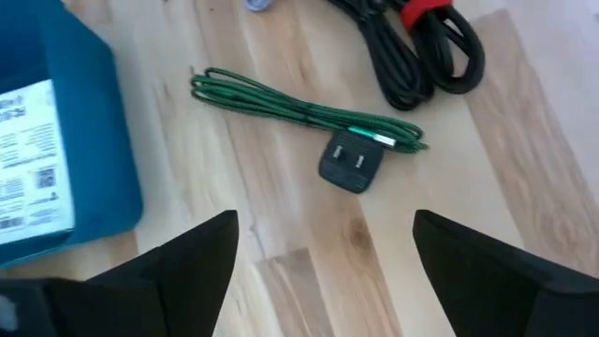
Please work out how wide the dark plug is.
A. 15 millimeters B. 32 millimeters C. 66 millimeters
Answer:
B
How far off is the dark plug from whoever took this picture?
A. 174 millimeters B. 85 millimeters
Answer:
A
